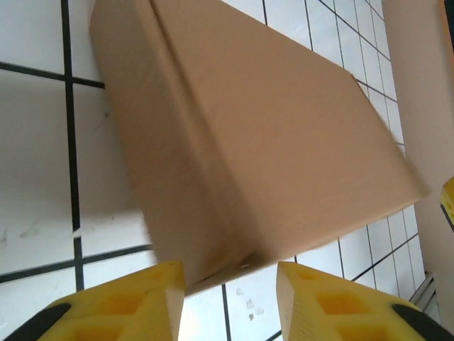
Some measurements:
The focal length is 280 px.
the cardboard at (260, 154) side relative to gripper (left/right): right
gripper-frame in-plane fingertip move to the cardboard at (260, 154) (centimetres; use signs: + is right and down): [1.4, -2.4]
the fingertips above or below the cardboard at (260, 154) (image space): below
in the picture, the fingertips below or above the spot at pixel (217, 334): above
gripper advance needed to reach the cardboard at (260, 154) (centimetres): 4.6
